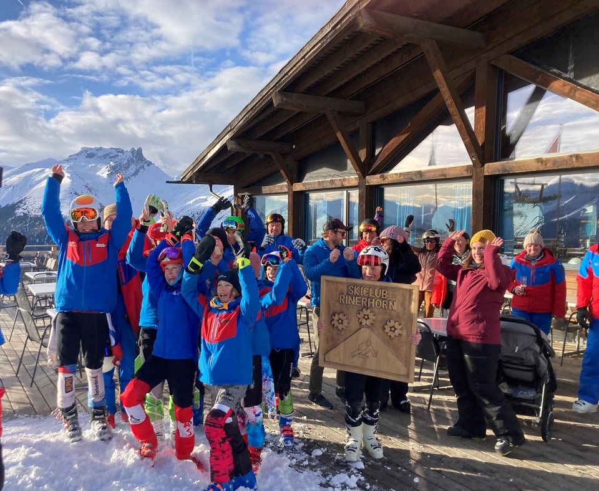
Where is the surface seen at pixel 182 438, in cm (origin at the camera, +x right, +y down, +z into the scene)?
(-87, 143, 309)

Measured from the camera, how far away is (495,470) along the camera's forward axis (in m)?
3.18

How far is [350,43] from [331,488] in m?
6.09

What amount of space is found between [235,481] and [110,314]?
1.90 meters

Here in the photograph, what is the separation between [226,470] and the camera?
2.66m

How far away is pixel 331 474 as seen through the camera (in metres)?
3.05

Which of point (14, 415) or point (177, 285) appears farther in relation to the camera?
point (14, 415)

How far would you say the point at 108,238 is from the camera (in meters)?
3.63

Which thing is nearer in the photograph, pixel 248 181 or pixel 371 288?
pixel 371 288

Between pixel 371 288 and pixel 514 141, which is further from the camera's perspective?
pixel 514 141

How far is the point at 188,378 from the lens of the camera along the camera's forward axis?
312 centimetres

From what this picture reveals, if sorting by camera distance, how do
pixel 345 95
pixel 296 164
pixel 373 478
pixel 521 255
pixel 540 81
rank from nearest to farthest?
pixel 373 478 → pixel 521 255 → pixel 540 81 → pixel 345 95 → pixel 296 164

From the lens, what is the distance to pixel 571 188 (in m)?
5.77

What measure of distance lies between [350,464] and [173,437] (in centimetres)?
144

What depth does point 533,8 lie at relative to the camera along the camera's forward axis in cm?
568

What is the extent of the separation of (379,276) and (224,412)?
5.12ft

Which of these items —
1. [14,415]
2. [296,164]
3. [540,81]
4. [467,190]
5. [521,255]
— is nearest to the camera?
[14,415]

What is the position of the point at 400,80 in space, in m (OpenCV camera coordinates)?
(1.87, -3.08, 7.76)

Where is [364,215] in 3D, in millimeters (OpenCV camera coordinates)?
(1309, -607, 8383)

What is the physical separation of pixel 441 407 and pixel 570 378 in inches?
82.4

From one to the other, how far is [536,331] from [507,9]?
15.8ft

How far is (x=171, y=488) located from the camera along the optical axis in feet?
9.11

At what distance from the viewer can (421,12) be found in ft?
19.5
